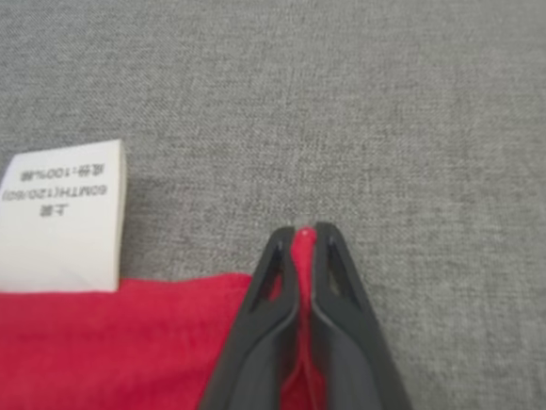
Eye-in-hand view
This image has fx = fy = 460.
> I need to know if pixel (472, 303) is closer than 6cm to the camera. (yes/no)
no
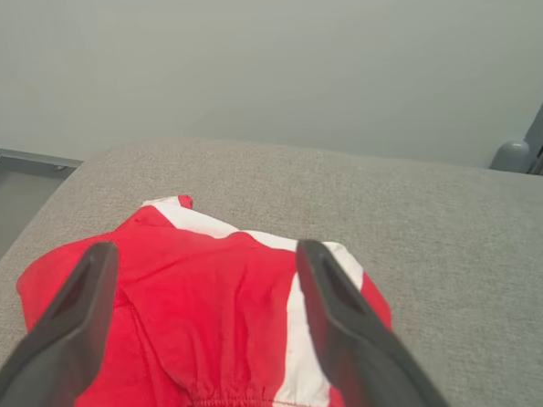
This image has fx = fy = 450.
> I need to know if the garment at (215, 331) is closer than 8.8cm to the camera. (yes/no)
no
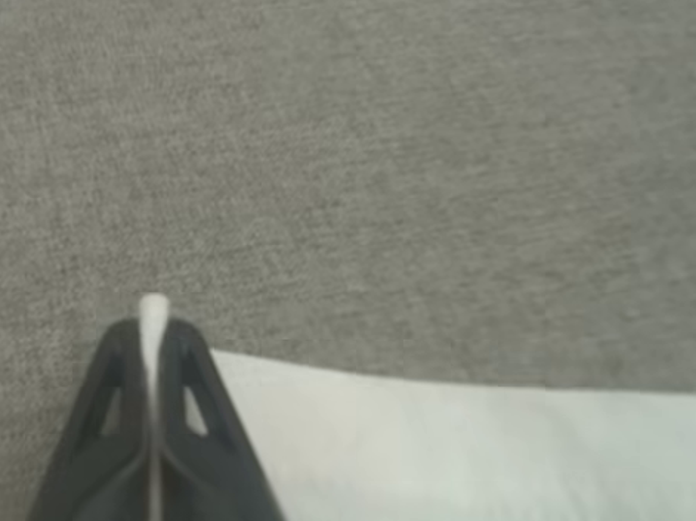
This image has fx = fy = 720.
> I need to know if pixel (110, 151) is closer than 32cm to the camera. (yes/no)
yes
